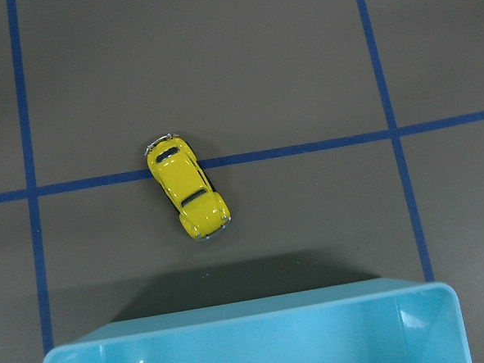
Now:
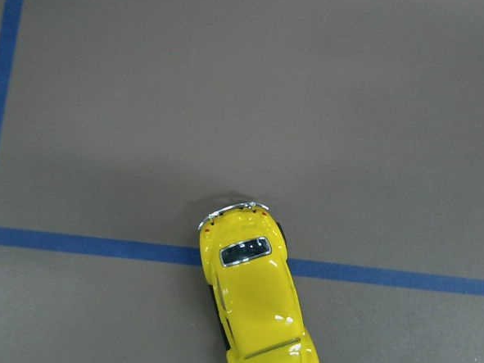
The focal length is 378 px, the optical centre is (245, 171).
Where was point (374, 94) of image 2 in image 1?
[224, 60]
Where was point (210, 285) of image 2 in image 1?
[158, 181]
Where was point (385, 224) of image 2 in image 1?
[249, 127]
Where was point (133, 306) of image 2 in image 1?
[123, 207]
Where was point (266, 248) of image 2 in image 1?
[177, 149]
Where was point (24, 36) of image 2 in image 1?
[30, 86]
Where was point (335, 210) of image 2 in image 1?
[219, 128]
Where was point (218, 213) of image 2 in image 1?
[153, 144]
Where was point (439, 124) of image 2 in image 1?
[265, 66]
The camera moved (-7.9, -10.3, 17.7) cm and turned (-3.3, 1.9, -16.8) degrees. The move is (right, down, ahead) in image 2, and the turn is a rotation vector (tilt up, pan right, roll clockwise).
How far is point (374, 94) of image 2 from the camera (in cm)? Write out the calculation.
Same point in image 1: (224, 60)
Lens distortion: small
With the camera's turn undone = (224, 60) rotated by (3.3, -1.9, 16.8) degrees = (248, 33)
Parallax in x = 248 - 374 = -126 px
Pixels from centre = 248 - 245 = 3 px
Depth = (focal length · move right - pixels from centre · move ahead) / parallax = (378 · (-7.9) - 3 · 17.7) / (-126) = (-2986.2 - 53.1) / (-126) = -3039.3 / (-126) = 24.1 cm
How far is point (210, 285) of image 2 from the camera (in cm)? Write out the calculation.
Same point in image 1: (158, 181)
Lens distortion: small
With the camera's turn undone = (158, 181) rotated by (3.3, -1.9, 16.8) degrees = (149, 132)
Parallax in y = 132 - 285 = -153 px
Pixels from centre = 132 - 171 = -39 px
Depth = (focal length · move down - pixels from centre · move ahead) / parallax = (378 · (-10.3) - (-39) · 17.7) / (-153) = (-3893.4 - (-690.3)) / (-153) = -3203.1 / (-153) = 20.9 cm
